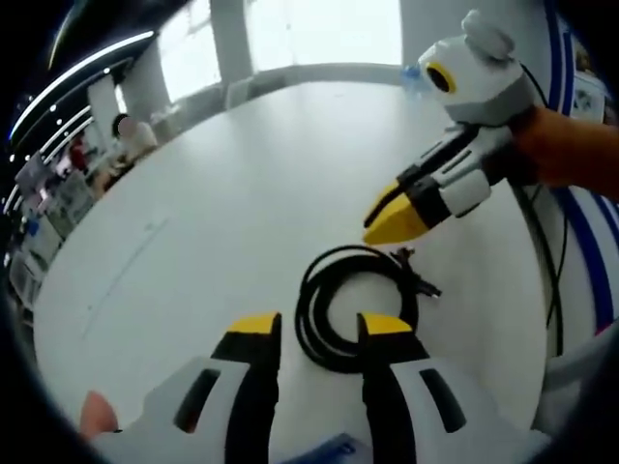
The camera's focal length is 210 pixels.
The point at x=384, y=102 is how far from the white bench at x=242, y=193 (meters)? They're about 0.729 m apart.
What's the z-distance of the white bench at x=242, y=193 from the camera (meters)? 0.307 m, roughly.
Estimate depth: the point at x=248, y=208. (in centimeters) It's 27.9 cm away.
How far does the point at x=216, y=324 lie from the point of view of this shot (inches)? Estimated at 6.4 in.
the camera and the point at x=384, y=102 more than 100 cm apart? no
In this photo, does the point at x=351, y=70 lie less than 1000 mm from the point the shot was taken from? no
